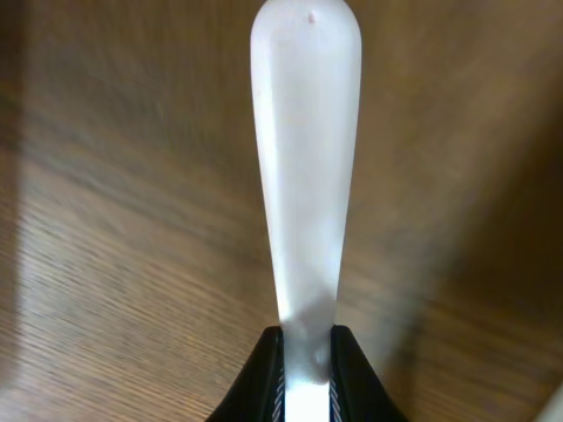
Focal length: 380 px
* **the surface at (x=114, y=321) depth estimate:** 13.8 cm
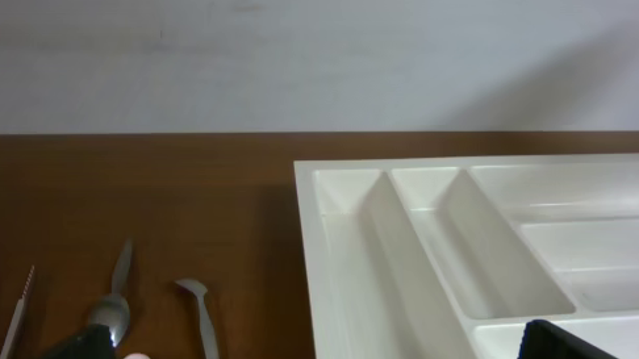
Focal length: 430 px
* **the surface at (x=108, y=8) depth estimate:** 52.9 cm
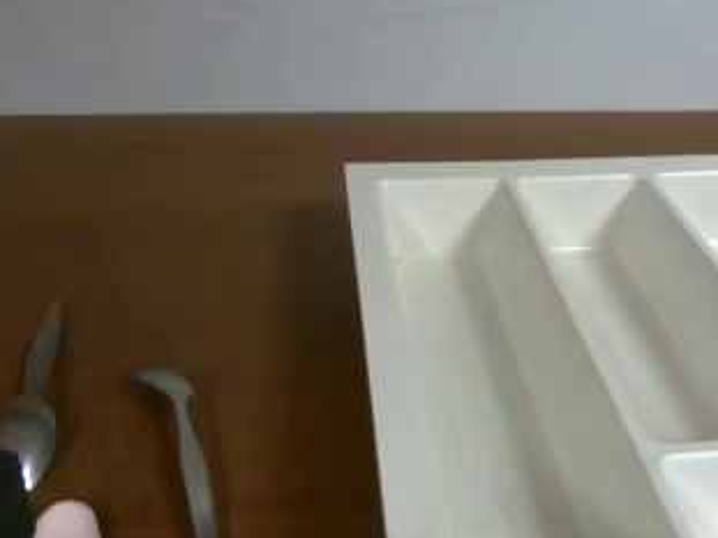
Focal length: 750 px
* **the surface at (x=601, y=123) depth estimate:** 60.4 cm
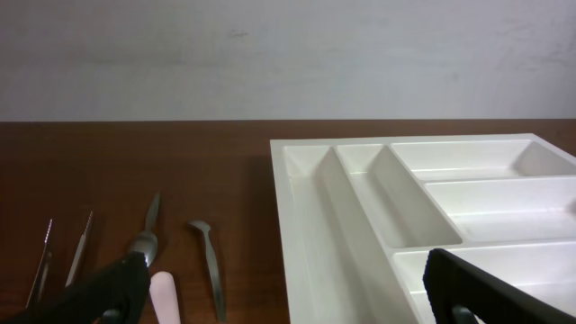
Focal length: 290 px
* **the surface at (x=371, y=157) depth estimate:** 43.9 cm
